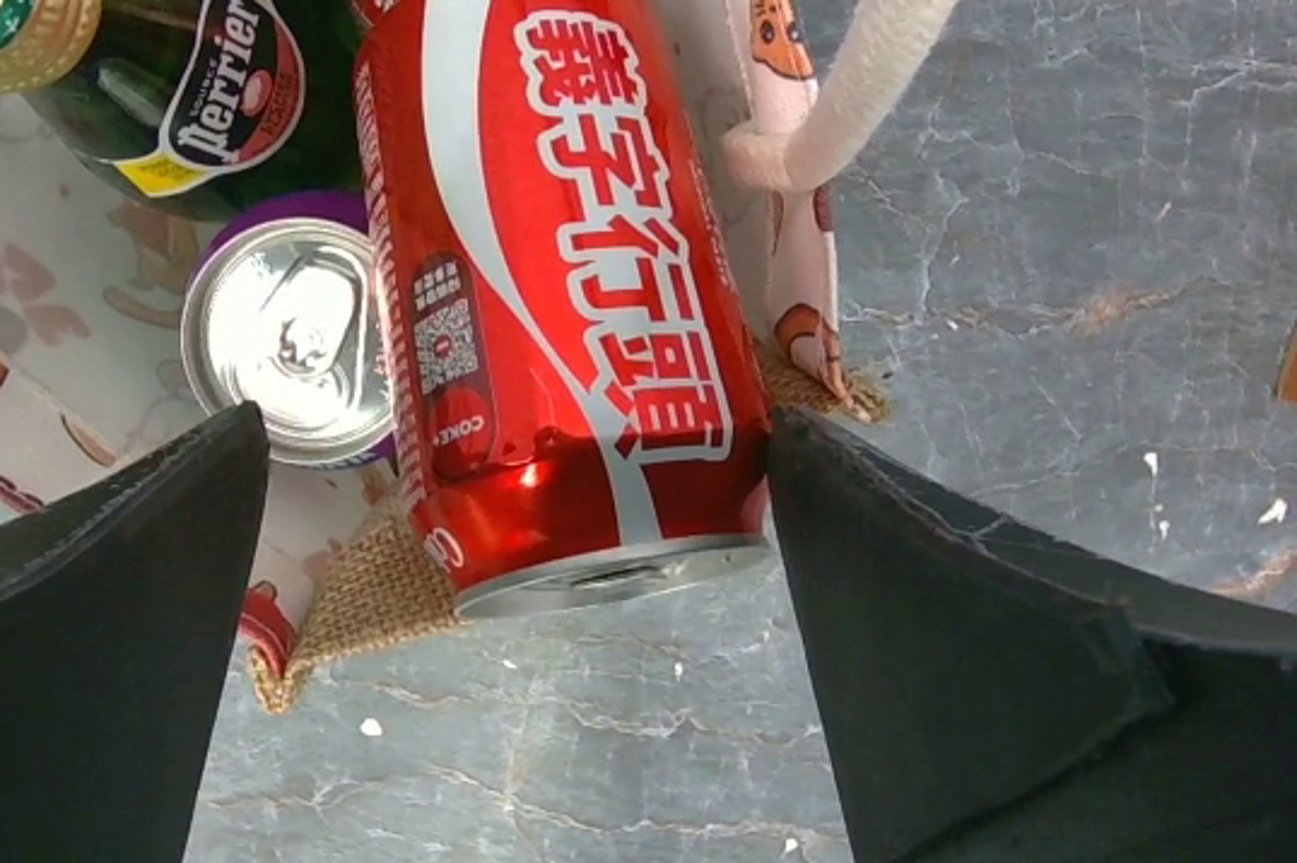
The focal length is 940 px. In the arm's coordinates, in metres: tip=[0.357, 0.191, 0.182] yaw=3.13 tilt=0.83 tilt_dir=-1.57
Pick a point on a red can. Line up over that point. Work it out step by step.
Red can: at (582, 398)
Going straight down, the gripper lands at: (513, 437)
Gap right in the image ≈ 0.011 m
Gap up in the image ≈ 0.008 m
Image right, in the arm's axes = (cos(yaw), sin(yaw)) = (cos(3.13), sin(3.13)) = (-1.000, 0.012)
Image up, in the arm's axes = (-sin(yaw), cos(yaw)) = (-0.012, -1.000)
Move = gap right · image right + gap up · image up = 0.011 · (-1.000, 0.012) + 0.008 · (-0.012, -1.000) = (-0.011, -0.008) m
Goal = tip + move = (0.357, 0.191) + (-0.011, -0.008) = (0.346, 0.183) m
Distance to move = √((-0.011)² + (-0.008)²) = 0.014 m
Lined up before moving (within 0.02 m)? 0.014 < 0.02, so yes
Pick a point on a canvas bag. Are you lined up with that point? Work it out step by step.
Canvas bag: at (358, 591)
Going straight down, the gripper lands at: (513, 437)
Gap right in the image ≈ -0.032 m
Gap up in the image ≈ -0.037 m
Image right, in the arm's axes = (cos(yaw), sin(yaw)) = (cos(3.13), sin(3.13)) = (-1.000, 0.012)
Image up, in the arm's axes = (-sin(yaw), cos(yaw)) = (-0.012, -1.000)
Move = gap right · image right + gap up · image up = -0.032 · (-1.000, 0.012) + (-0.037) · (-0.012, -1.000) = (0.032, 0.037) m
Goal = tip + move = (0.357, 0.191) + (0.032, 0.037) = (0.389, 0.228) m
Distance to move = √(0.032² + 0.037²) = 0.049 m
Lined up (within 0.02 m)? 0.049 ≥ 0.02, so no
